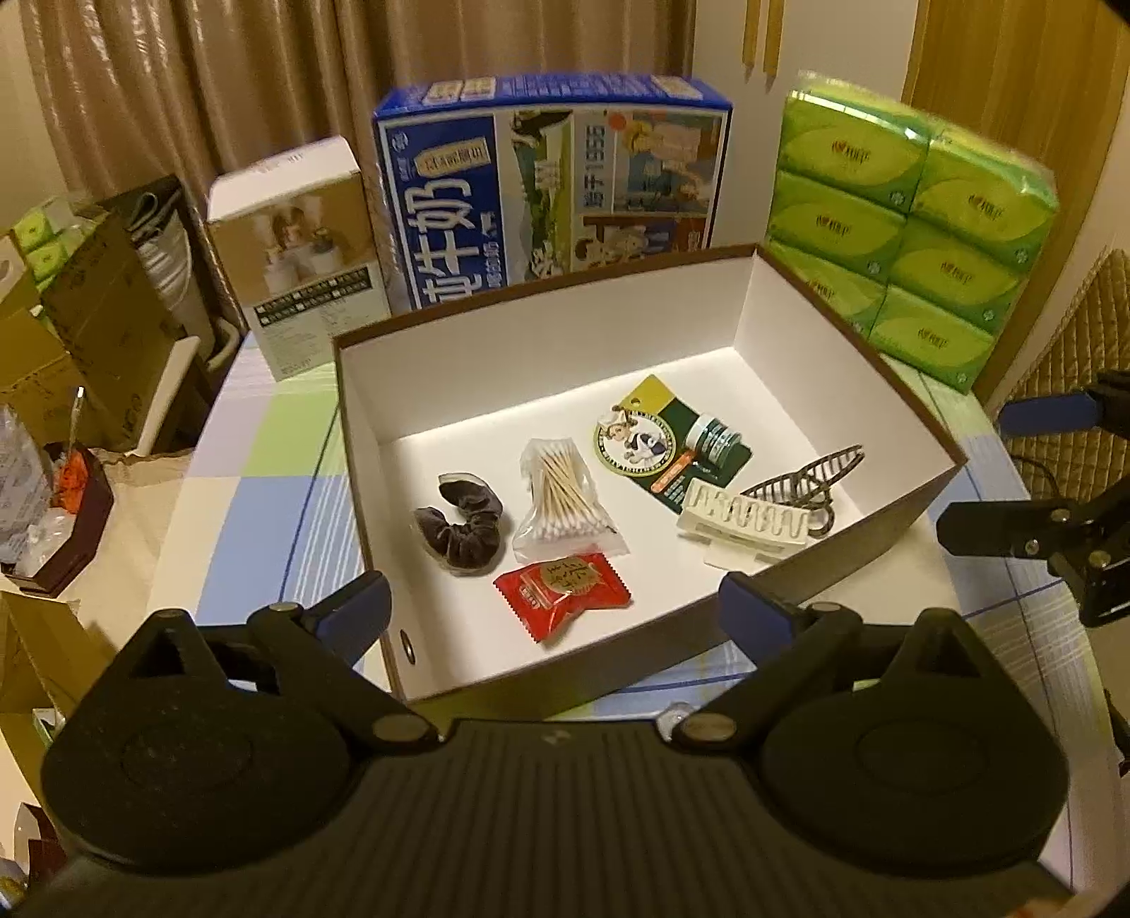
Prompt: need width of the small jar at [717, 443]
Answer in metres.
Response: 0.035 m

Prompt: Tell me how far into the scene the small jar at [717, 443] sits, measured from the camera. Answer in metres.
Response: 0.372 m

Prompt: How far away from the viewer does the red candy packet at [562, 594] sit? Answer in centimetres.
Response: 30.0 cm

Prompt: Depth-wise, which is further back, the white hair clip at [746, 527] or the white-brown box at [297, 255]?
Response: the white-brown box

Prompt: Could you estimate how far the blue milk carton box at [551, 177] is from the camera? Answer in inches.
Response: 14.9 in

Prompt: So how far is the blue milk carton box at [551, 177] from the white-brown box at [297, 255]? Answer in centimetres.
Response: 21.7 cm

